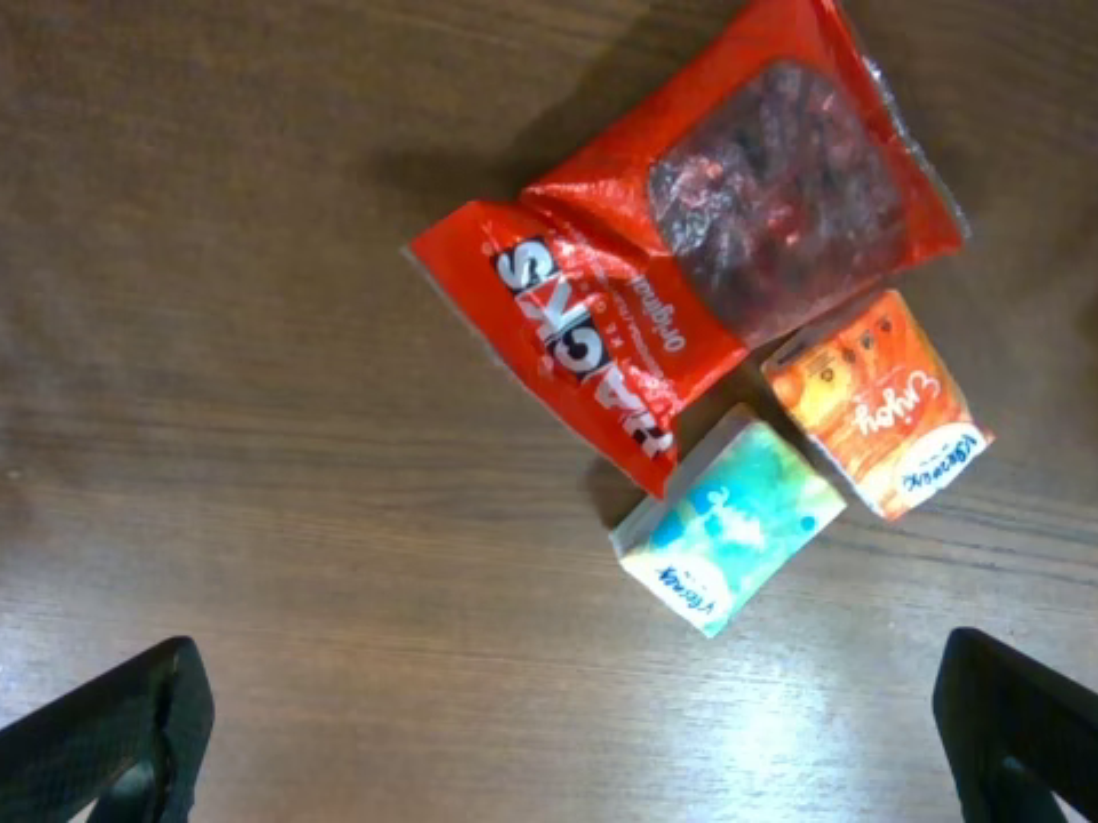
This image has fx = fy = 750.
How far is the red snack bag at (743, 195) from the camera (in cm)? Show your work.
Actual span ~ 15.0 cm
Edges: (522, 379), (879, 83)
Span in pixels = sqrt((879 - 522)**2 + (379 - 83)**2) = 464 px
Depth = focal length * actual span / span in pixels = 750 * 15.0 / 464 = 24.2 cm
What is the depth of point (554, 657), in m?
0.311
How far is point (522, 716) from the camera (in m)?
0.318
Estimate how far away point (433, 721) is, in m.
0.314
